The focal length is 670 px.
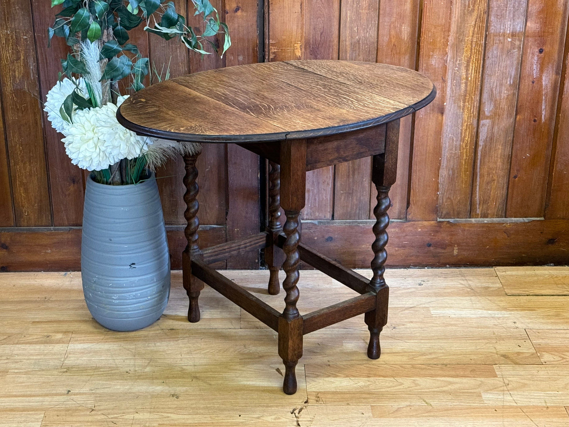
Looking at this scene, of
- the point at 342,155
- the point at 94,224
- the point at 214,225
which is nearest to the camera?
the point at 342,155

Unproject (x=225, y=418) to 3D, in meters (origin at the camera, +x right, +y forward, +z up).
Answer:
(-0.15, 1.66, -0.51)

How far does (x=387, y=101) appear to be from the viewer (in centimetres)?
159

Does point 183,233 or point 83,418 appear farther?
point 183,233

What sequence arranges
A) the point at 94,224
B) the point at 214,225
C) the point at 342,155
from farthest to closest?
the point at 214,225 → the point at 94,224 → the point at 342,155

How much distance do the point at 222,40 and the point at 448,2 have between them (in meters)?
0.73

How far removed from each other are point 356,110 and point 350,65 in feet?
1.45

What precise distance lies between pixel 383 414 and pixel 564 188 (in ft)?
3.82

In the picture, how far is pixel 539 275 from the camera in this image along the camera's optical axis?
2.36 metres

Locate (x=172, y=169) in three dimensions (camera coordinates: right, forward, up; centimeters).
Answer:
(-38, 227, 15)

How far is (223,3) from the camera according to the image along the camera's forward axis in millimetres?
2093

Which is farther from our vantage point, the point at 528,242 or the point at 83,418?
the point at 528,242

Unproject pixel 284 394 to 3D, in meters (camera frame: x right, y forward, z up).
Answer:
(0.00, 1.75, -0.47)

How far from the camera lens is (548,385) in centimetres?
177

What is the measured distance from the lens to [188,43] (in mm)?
2000

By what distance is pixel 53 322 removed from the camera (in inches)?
81.3

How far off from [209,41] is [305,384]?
1066 mm

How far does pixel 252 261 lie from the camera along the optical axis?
7.79 ft

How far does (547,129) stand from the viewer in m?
2.29

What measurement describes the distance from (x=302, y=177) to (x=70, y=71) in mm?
684

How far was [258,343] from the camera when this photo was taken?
196cm

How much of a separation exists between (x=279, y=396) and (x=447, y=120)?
1.10m

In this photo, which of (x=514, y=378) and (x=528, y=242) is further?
(x=528, y=242)
